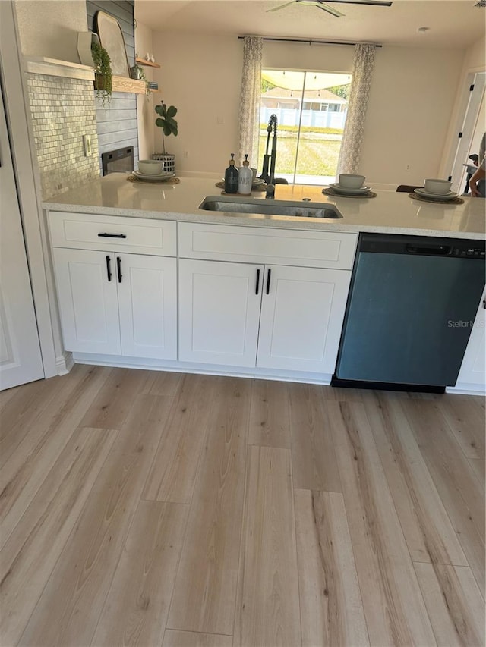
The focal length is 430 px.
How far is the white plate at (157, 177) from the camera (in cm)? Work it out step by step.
Endpoints: (130, 176), (177, 178)
True size ~ 29.2 cm
Size in pixels = sqrt((177 - 130)**2 + (178 - 176)**2) = 47 px
Depth = focal length * true size / size in pixels = 430 * 29.2 / 47 = 267.1 cm
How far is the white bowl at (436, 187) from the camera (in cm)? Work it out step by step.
Endpoints: (423, 185), (450, 188)
True size ~ 16.6 cm
Size in pixels = sqrt((450 - 423)**2 + (188 - 185)**2) = 27 px
Depth = focal length * true size / size in pixels = 430 * 16.6 / 27 = 264.4 cm
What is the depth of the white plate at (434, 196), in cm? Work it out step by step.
Endpoints: (411, 193), (458, 198)
True size ~ 28.7 cm
Size in pixels = sqrt((458 - 411)**2 + (198 - 193)**2) = 47 px
Depth = focal length * true size / size in pixels = 430 * 28.7 / 47 = 262.6 cm
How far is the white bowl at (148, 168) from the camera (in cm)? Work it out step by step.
Endpoints: (137, 167), (163, 167)
True size ~ 15.7 cm
Size in pixels = 163 - 137 = 26 px
Depth = focal length * true size / size in pixels = 430 * 15.7 / 26 = 259.7 cm
